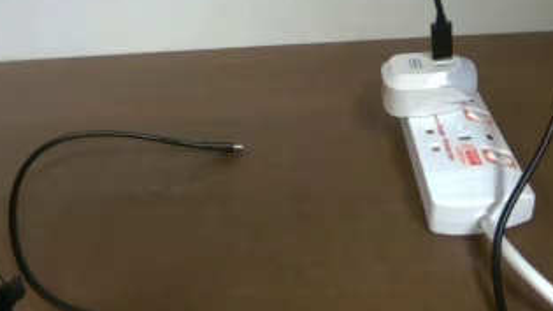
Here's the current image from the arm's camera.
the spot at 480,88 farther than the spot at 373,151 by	6.8 centimetres
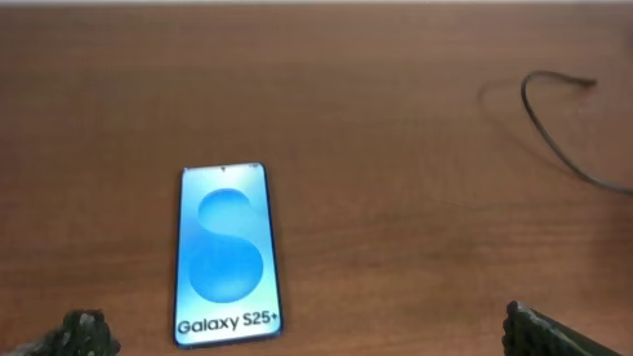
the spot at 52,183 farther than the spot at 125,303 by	6.3 centimetres
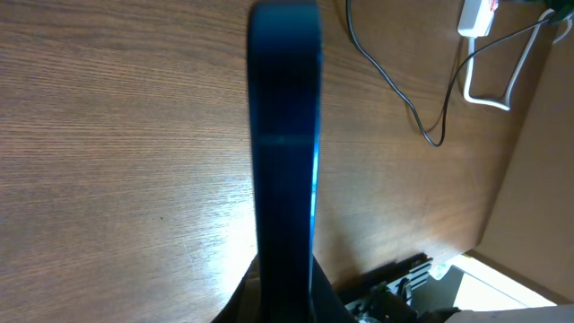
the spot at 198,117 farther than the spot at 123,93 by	3.9 centimetres
